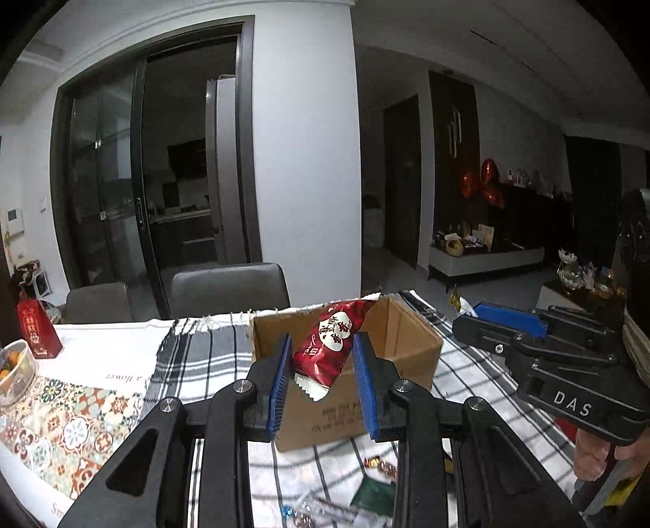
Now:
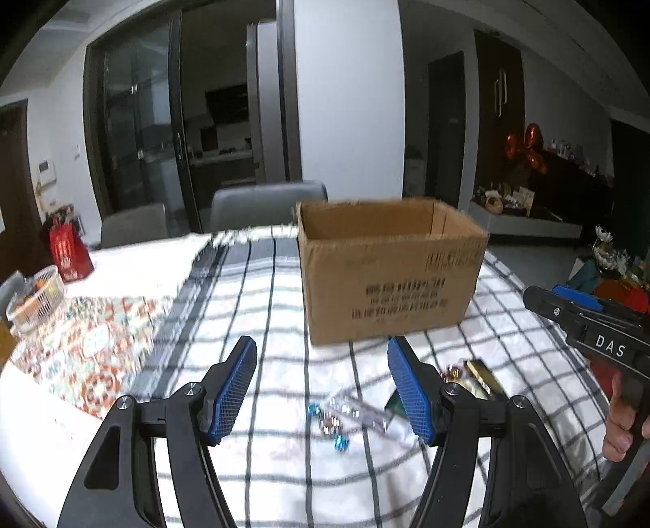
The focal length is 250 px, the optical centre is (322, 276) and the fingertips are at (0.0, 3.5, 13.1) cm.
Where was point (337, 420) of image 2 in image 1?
[308, 519]
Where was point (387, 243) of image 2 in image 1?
[338, 378]
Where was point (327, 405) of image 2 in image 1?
[298, 507]
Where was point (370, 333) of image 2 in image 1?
[332, 438]
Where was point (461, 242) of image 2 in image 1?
[414, 359]
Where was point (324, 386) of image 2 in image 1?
[294, 488]
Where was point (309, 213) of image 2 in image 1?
[263, 328]
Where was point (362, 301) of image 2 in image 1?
[320, 419]
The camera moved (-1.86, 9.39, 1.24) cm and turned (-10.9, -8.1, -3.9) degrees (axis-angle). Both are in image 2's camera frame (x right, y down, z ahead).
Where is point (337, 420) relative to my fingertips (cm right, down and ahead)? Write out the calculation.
Match in image 1: (308, 519)
Lens distortion: too large to triangulate
Depth ≈ 23.4 cm
Right of the camera ≈ 1.6 cm
Down from the camera ≈ 15.4 cm
From the fingertips = (right, down, depth) − fingertips = (1.6, 15.4, 23.4) − (0.0, 3.5, 13.1) = (1.6, 11.9, 10.3) cm
Between the fingers? no
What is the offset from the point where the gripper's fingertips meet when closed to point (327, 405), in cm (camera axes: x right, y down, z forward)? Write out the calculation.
Match in image 1: (298, 507)
Lens distortion: too large to triangulate
Depth ≈ 25.1 cm
Right of the camera ≈ 0.6 cm
Down from the camera ≈ 14.4 cm
From the fingertips = (right, down, depth) − fingertips = (0.6, 14.4, 25.1) − (0.0, 3.5, 13.1) = (0.6, 10.9, 12.0) cm
Between the fingers? no
